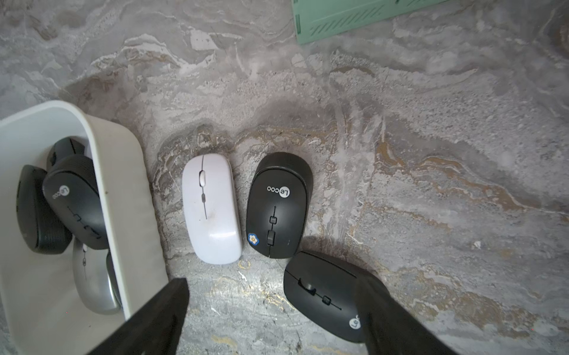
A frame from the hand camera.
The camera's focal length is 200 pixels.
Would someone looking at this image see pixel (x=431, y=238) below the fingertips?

No.

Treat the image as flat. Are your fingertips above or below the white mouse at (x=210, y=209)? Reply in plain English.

The fingertips appear below the white mouse at (x=210, y=209) in the image.

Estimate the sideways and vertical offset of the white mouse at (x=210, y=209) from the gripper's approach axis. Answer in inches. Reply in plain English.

In the gripper frame, pointing the fingers straight at the white mouse at (x=210, y=209) calls for a shift of 2.5 inches to the left and 1.2 inches down.

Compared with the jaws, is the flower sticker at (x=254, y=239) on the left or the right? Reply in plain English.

To line up with the flower sticker at (x=254, y=239), the gripper must shift left.

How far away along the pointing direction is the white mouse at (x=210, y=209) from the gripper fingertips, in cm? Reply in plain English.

Along the tool axis, the white mouse at (x=210, y=209) sits beyond the tool tip by 10.0 centimetres.

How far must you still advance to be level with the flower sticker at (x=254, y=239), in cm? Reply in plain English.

Counting only the direction the gripper points, the flower sticker at (x=254, y=239) is ahead of the jaw tips by 8.9 centimetres.

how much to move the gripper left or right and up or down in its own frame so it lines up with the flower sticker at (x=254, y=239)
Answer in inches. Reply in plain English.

In the end effector's frame, pointing the fingers straight at the flower sticker at (x=254, y=239) calls for a shift of 0.8 inches to the left and 2.2 inches down.

